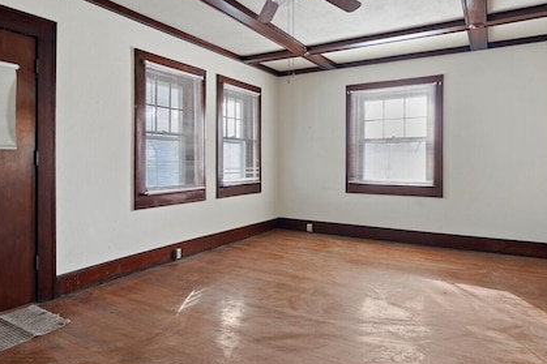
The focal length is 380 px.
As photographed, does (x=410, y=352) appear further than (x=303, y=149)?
No

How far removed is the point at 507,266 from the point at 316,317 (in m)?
2.66

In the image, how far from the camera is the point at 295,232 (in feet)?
20.8

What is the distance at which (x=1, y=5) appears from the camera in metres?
2.95

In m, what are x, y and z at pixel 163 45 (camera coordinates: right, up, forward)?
(-1.29, 1.62, 4.39)

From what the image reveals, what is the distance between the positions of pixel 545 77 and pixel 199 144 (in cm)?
445

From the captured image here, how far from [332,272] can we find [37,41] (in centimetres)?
358

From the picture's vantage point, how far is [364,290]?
3.62m

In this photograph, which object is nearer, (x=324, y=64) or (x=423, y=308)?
(x=423, y=308)

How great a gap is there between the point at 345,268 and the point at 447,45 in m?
3.23

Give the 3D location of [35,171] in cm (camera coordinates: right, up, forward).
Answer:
(-200, 10, 326)

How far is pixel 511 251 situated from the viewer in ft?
15.8

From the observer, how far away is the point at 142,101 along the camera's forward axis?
13.6 feet

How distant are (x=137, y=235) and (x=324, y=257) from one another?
222cm

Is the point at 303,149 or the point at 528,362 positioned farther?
the point at 303,149

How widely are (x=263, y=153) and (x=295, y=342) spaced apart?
393cm

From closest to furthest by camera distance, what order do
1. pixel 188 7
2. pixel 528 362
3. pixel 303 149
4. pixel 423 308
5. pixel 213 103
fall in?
1. pixel 528 362
2. pixel 423 308
3. pixel 188 7
4. pixel 213 103
5. pixel 303 149

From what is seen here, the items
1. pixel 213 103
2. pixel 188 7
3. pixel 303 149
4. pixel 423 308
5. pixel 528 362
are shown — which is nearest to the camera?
pixel 528 362

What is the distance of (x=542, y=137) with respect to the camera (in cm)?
458

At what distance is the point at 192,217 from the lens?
4936 mm

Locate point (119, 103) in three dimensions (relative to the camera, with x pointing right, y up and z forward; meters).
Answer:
(-1.59, 0.82, 3.92)

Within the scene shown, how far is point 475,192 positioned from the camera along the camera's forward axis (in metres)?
5.02

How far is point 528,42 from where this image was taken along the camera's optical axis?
14.9ft
